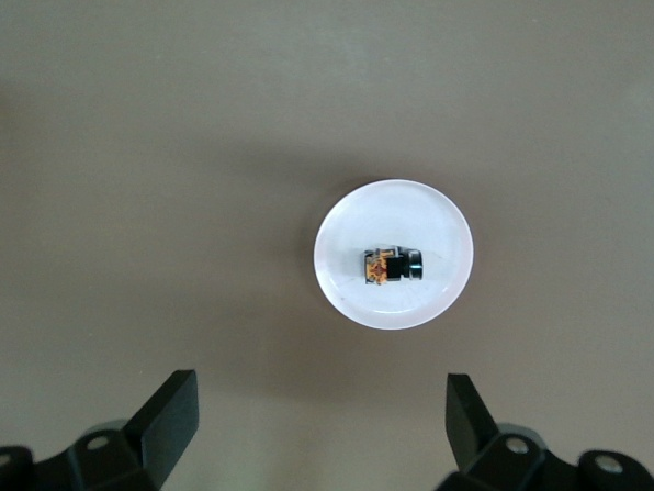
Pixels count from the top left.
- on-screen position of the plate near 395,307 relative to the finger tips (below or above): above
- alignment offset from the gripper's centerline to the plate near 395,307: right 7 centimeters; down 8 centimeters
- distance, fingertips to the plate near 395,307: 37 centimeters
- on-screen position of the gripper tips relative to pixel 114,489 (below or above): above
